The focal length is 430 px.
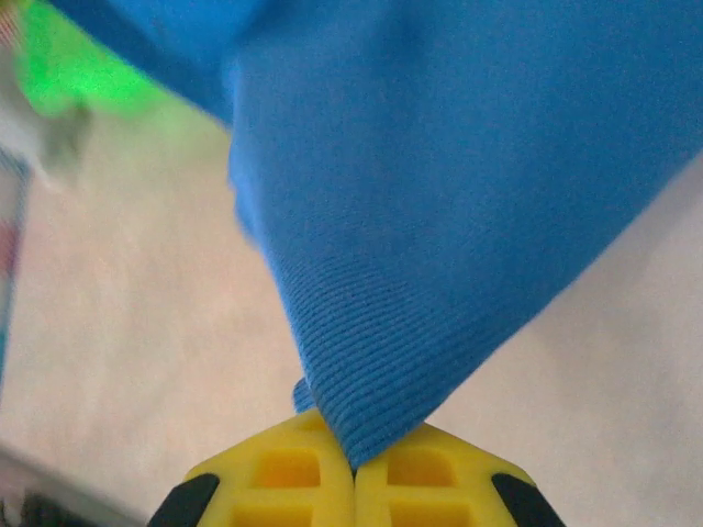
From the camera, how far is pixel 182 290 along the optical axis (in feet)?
1.441

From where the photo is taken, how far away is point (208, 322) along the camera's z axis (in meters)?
0.413

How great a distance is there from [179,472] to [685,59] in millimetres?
482

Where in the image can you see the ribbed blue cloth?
(462, 197)

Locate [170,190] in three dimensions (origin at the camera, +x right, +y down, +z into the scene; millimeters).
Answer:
(-192, -82, 471)

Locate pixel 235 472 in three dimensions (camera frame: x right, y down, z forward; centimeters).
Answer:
(-1.7, 3.1, 6.4)

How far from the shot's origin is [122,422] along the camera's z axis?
0.470 m

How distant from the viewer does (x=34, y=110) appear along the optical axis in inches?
21.49

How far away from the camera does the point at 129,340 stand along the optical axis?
481 millimetres

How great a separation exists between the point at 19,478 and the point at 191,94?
23.94 inches

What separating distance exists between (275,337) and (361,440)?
303 millimetres

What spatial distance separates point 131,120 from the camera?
532 mm

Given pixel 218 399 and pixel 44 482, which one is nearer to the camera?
pixel 218 399

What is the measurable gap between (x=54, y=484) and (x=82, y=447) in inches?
3.06

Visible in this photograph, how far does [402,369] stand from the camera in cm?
8.0

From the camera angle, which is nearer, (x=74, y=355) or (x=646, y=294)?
(x=646, y=294)

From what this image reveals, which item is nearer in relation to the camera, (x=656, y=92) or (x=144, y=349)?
(x=656, y=92)

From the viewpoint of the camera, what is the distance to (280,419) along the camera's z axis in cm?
35.2
